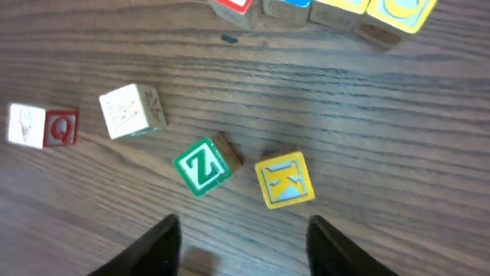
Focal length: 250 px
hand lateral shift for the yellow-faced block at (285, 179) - right 25 mm
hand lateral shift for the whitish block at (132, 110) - left 74 mm
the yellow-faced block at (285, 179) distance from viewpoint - 148 mm
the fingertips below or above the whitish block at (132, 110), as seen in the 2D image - below
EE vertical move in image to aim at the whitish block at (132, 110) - up
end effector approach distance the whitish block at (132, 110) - 84 mm
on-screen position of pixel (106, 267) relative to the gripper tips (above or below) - below
